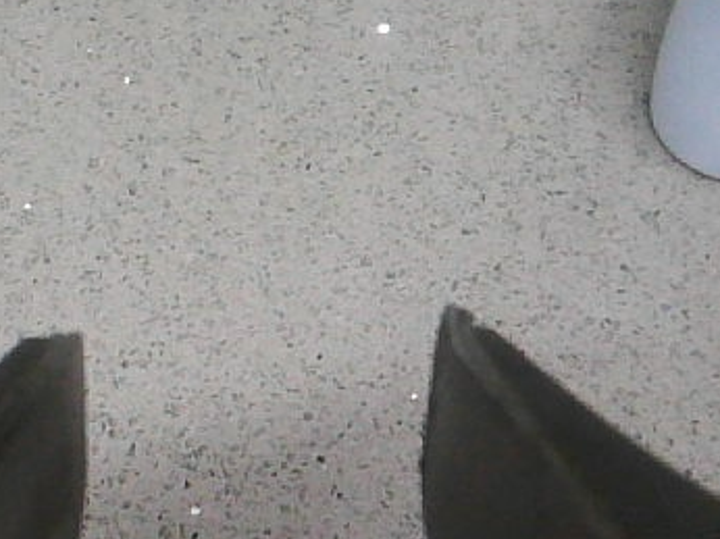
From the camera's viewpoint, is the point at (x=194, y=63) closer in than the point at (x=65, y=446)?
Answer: nope
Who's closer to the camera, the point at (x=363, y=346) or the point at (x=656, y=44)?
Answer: The point at (x=363, y=346), by the look of it.
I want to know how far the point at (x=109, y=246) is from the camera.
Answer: It's roughly 34.3 centimetres from the lens.
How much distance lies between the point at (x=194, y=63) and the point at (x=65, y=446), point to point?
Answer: They're about 28.9 centimetres apart.
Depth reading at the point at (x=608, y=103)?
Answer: About 38.8 centimetres from the camera.
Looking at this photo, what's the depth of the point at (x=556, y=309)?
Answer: Maybe 35.0 centimetres.
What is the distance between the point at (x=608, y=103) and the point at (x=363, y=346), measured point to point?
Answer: The distance is about 13.6 centimetres.
